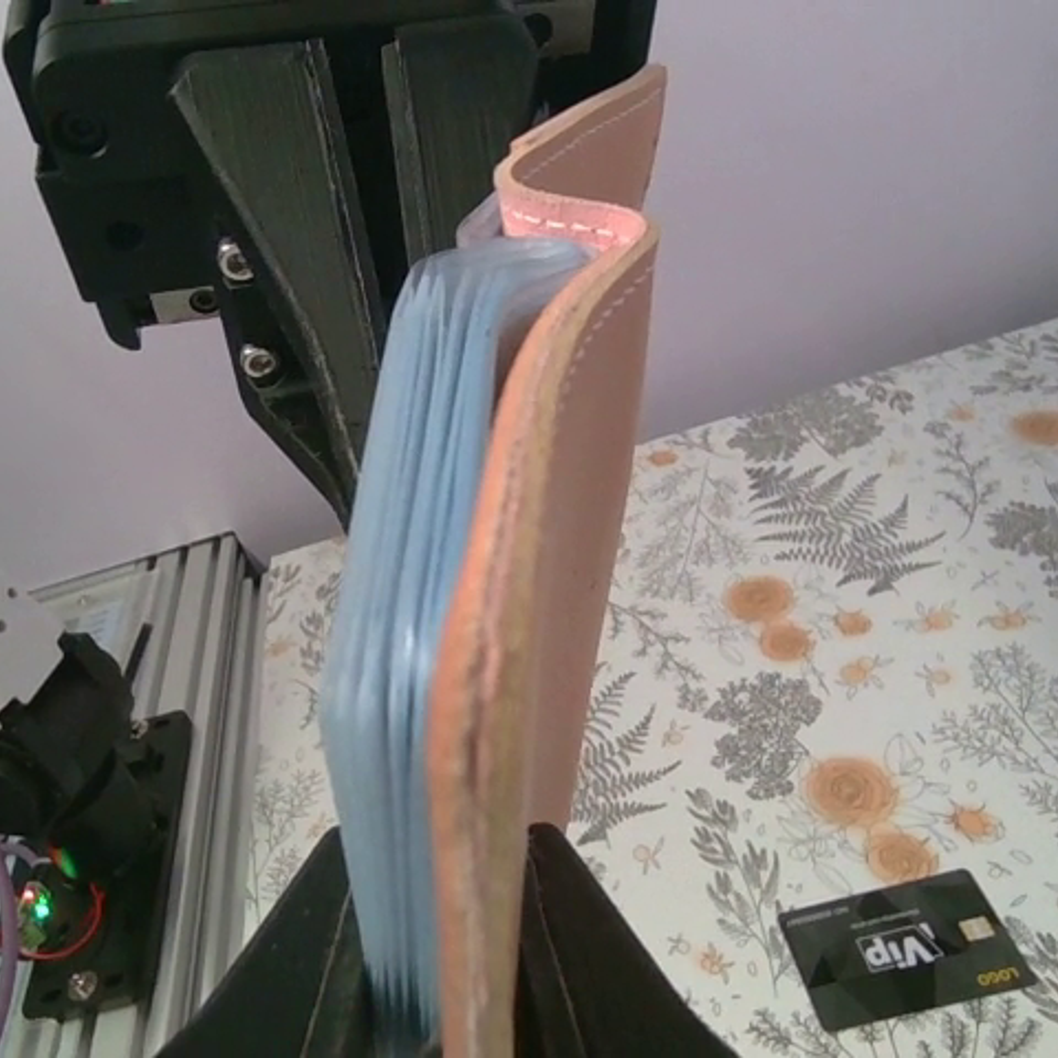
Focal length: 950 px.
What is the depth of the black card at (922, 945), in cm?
39.0
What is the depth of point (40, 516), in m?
0.786
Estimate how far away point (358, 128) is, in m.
0.132
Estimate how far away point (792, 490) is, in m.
0.647
